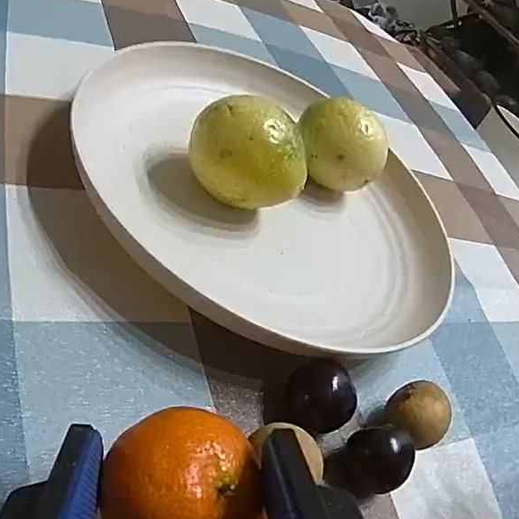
(1) For the large green speckled fruit at (248, 153) and the orange at (184, 475) to be equally far from the camera by moving only the orange at (184, 475), should the orange at (184, 475) go away from the camera or toward the camera?
Solution: away from the camera
(2) Does a band rising from the image's bottom edge touch the large green speckled fruit at (248, 153) before it touches the orange at (184, 475)?
Solution: no
